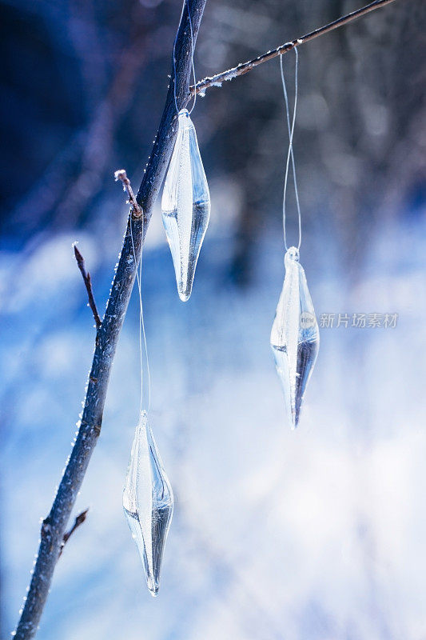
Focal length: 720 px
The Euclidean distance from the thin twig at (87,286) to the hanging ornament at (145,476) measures 10 centimeters.
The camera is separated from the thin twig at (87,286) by 33 centimeters.
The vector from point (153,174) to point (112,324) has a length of 7 centimeters.
